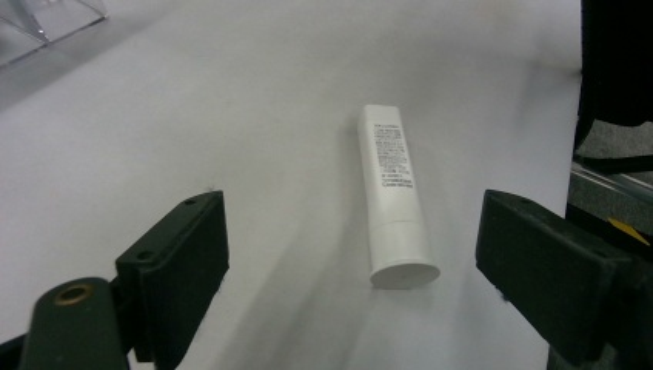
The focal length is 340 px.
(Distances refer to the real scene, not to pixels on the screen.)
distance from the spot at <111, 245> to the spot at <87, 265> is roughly 0.011 metres
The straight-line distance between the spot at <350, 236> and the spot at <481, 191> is 0.077 metres.
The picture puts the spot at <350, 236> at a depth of 0.151 metres.
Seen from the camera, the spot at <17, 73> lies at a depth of 0.180 metres.
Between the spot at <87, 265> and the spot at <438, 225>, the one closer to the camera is the spot at <87, 265>.
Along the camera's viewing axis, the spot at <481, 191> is 0.175 metres out.
